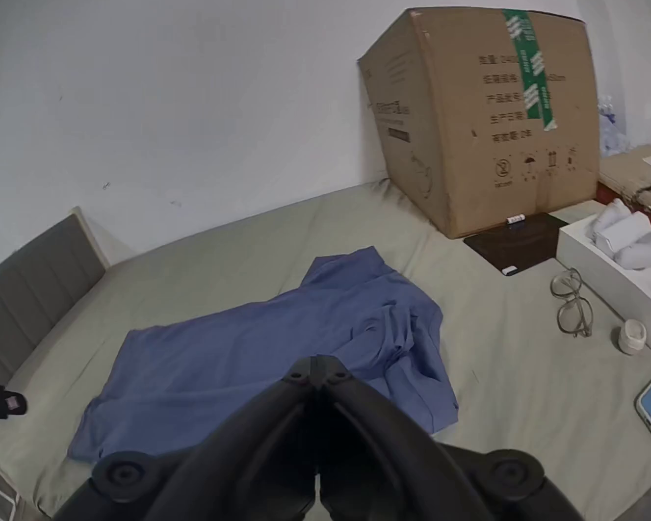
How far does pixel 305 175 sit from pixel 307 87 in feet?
1.19

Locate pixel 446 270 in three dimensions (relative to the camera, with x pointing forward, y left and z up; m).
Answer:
(0.510, -0.235, -0.020)

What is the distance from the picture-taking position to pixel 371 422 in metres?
0.07

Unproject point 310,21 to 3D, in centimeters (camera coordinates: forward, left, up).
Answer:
(80.0, 4.6, 90.7)

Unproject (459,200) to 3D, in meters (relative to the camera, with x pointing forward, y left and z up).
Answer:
(0.555, -0.294, 0.127)

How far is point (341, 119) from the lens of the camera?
100.8cm

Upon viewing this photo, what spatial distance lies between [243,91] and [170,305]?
834mm

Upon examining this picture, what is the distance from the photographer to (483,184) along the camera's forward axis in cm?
53.4

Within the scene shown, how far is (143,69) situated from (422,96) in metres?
1.12

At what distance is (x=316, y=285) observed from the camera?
0.56 metres

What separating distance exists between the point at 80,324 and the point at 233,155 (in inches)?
35.28

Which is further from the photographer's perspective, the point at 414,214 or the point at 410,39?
the point at 414,214

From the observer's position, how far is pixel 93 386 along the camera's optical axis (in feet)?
1.45

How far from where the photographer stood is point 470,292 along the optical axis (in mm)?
440

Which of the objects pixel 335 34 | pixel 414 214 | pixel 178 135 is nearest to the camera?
pixel 414 214

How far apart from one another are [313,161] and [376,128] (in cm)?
29.3

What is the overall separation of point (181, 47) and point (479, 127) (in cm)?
111.6

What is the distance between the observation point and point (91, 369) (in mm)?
495

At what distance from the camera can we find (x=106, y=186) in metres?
1.05

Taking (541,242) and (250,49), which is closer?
(541,242)

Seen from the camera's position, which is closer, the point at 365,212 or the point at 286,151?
the point at 365,212

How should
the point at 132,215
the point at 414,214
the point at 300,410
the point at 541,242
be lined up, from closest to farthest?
the point at 300,410, the point at 541,242, the point at 414,214, the point at 132,215

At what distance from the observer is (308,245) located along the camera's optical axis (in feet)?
2.48
